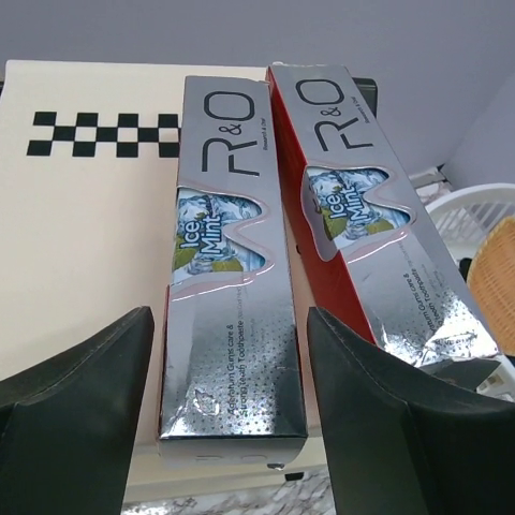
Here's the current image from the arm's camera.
* **the askew box at (232, 385) lateral offset:** right by 0.3 centimeters
